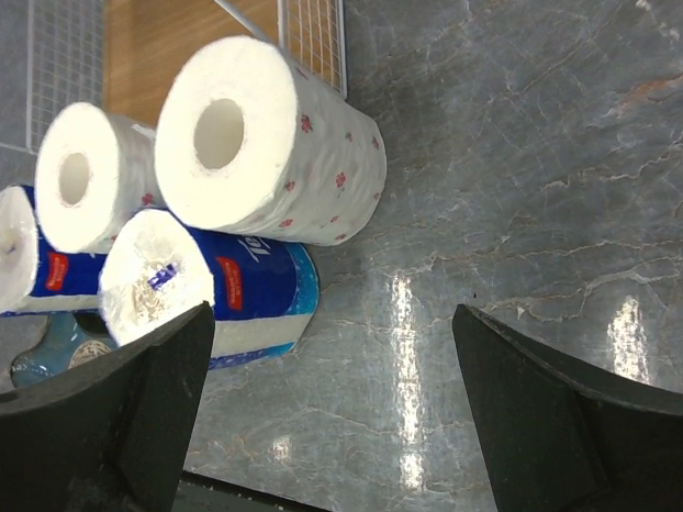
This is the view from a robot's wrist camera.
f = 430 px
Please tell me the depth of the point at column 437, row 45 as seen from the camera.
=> Approximately 29.7cm.
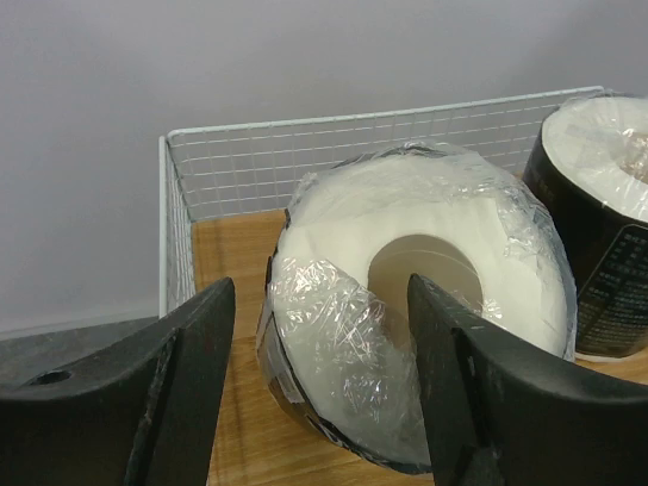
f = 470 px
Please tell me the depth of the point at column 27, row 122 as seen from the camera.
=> Approximately 48.3cm.
